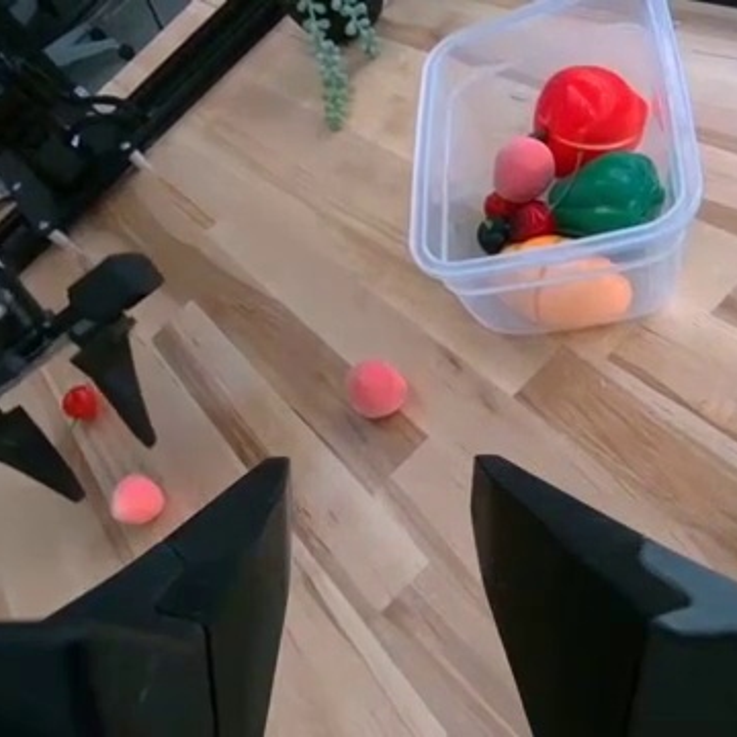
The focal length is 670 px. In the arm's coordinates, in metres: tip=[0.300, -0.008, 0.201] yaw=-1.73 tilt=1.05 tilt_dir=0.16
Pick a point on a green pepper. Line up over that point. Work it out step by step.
Green pepper: at (609, 197)
Where the gripper would land: (614, 688)
Gap right in the image ≈ 0.054 m
Gap up in the image ≈ 0.207 m
Image right, in the arm's axes = (cos(yaw), sin(yaw)) = (cos(-1.73), sin(-1.73)) = (-0.159, -0.987)
Image up, in the arm's axes = (-sin(yaw), cos(yaw)) = (0.987, -0.159)
Move = gap right × image right + gap up × image up = 0.054 × (-0.159, -0.987) + 0.207 × (0.987, -0.159) = (0.196, -0.086) m
New position = tip + move = (0.300, -0.008) + (0.196, -0.086) = (0.496, -0.094) m
Length of the move = √(0.196² + (-0.086)²) = 0.214 m
Lined up to begin with (within 0.02 m)? 0.214 ≥ 0.02, so no
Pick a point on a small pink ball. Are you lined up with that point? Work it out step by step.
Small pink ball: at (377, 385)
Where the gripper would land: (614, 688)
Gap right in the image ≈ -0.082 m
Gap up in the image ≈ 0.154 m
Image right, in the arm's axes = (cos(yaw), sin(yaw)) = (cos(-1.73), sin(-1.73)) = (-0.159, -0.987)
Image up, in the arm's axes = (-sin(yaw), cos(yaw)) = (0.987, -0.159)
Move = gap right × image right + gap up × image up = -0.082 × (-0.159, -0.987) + 0.154 × (0.987, -0.159) = (0.165, 0.056) m
New position = tip + move = (0.300, -0.008) + (0.165, 0.056) = (0.465, 0.048) m
Length of the move = √(0.165² + 0.056²) = 0.174 m
Lined up (within 0.02 m)? 0.174 ≥ 0.02, so no
